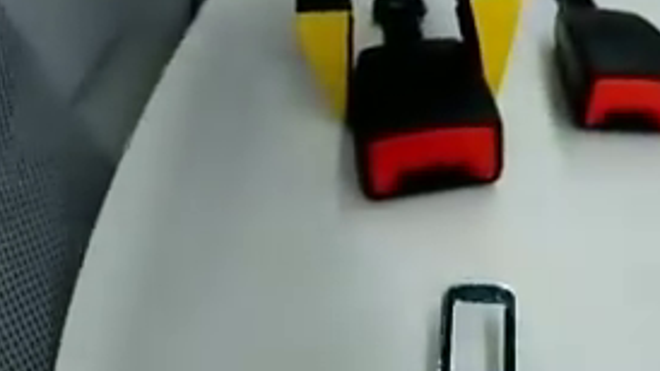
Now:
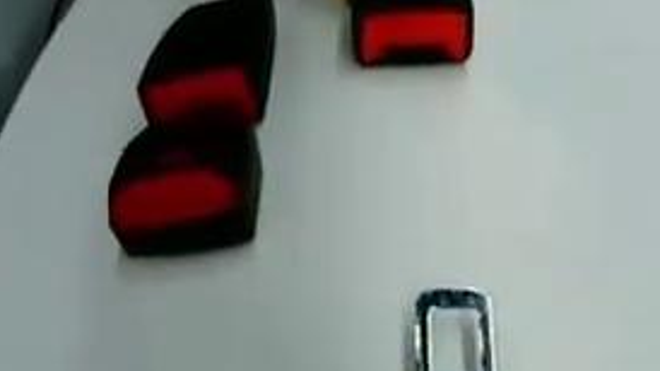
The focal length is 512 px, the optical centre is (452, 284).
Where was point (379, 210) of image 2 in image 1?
[625, 290]
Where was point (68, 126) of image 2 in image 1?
[217, 165]
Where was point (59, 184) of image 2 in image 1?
[216, 233]
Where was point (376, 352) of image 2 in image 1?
out of view
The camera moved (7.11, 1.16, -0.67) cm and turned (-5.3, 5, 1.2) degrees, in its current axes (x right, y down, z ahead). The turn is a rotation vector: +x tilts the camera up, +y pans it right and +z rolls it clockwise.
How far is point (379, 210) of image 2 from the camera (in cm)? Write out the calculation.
Match in image 1: (625, 290)
Lens distortion: too large to triangulate
Depth ≈ 18.1 cm
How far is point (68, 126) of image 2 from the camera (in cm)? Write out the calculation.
Match in image 1: (217, 165)
Lens distortion: too large to triangulate
Depth ≈ 19.3 cm
